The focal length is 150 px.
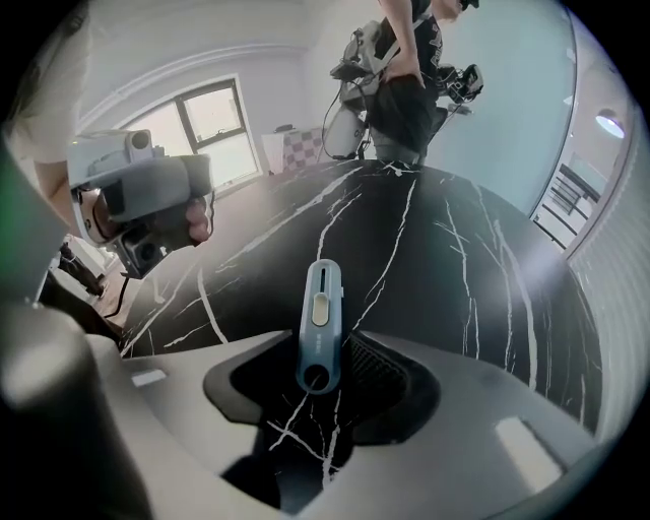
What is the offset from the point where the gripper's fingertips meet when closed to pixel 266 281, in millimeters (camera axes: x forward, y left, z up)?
(51, 57, 26)

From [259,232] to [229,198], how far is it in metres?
0.212

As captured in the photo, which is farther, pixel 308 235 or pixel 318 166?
pixel 318 166

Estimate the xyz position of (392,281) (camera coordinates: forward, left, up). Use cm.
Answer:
(14.6, -6.7, -2.5)

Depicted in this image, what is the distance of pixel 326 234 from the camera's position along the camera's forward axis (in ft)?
0.653

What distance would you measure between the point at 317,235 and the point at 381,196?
0.478 feet

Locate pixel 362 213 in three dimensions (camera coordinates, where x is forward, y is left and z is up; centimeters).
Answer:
(22.3, -5.4, 6.5)

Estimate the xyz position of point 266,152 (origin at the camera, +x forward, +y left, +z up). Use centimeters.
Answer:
(148.8, 67.9, 118.9)

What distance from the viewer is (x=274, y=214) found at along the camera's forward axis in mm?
246

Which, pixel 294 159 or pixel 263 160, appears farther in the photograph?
pixel 263 160

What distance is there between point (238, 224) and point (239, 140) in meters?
2.990

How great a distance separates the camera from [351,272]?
0.157 meters

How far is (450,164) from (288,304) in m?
1.751

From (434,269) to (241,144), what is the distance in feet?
10.542

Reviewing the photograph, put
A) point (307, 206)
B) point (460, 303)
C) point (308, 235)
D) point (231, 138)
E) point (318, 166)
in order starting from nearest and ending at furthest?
point (460, 303) < point (308, 235) < point (307, 206) < point (318, 166) < point (231, 138)

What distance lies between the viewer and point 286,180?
354 mm

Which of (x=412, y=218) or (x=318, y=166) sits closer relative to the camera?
(x=412, y=218)

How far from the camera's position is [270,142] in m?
1.238

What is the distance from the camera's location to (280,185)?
0.335m

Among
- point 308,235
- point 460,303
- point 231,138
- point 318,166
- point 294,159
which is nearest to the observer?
point 460,303

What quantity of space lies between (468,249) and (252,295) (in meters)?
0.273

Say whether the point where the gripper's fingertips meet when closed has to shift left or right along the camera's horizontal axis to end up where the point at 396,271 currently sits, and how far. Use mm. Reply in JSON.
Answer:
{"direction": "right", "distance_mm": 81}

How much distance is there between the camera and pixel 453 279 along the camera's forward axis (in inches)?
5.41

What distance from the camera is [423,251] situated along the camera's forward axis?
167 mm

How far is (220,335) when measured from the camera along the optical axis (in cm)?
12.1

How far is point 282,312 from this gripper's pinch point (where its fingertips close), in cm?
4.3
